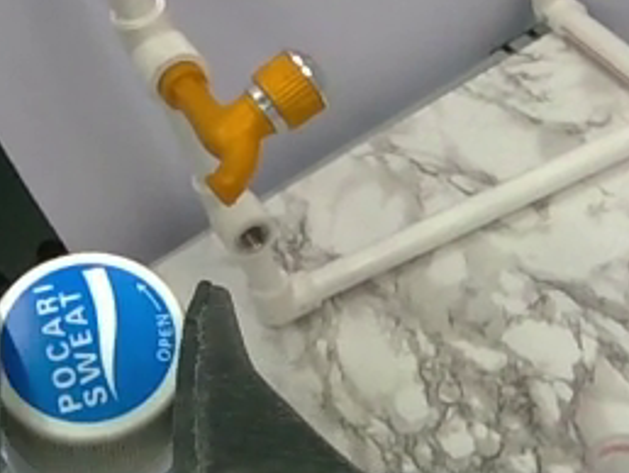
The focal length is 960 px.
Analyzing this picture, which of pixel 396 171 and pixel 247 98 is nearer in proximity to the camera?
pixel 247 98

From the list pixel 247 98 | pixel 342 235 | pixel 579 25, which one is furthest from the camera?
pixel 579 25

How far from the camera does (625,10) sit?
2.889 feet

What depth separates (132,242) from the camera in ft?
2.879

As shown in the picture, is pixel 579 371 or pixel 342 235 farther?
pixel 342 235

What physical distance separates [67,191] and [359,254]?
0.252 meters

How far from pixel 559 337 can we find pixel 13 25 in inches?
18.15

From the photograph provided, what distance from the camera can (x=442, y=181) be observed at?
33.51 inches

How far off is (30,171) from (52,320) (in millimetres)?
685

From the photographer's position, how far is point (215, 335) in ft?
0.383

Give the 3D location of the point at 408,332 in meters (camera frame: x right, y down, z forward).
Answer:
(0.069, 0.073, 0.761)

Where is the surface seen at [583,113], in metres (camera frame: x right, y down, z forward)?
(0.228, -0.107, 0.866)

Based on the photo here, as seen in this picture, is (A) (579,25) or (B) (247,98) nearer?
(B) (247,98)

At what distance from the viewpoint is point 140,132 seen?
808 mm

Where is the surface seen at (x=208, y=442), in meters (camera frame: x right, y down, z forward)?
(-0.009, 0.018, 0.085)

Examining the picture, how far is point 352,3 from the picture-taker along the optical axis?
847mm

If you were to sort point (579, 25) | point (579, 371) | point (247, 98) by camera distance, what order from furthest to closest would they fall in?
1. point (579, 25)
2. point (579, 371)
3. point (247, 98)

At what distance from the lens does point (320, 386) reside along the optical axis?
74.6 centimetres

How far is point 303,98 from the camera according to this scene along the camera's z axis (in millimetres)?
500

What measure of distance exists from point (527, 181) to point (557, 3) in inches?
8.52

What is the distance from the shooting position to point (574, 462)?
66.6cm

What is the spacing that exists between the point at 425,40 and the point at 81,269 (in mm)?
830

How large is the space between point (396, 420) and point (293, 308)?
119 mm
